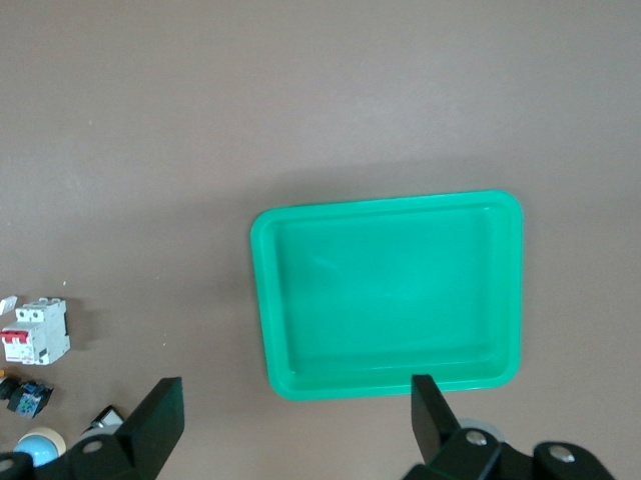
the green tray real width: 0.337 m
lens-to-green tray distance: 0.515 m
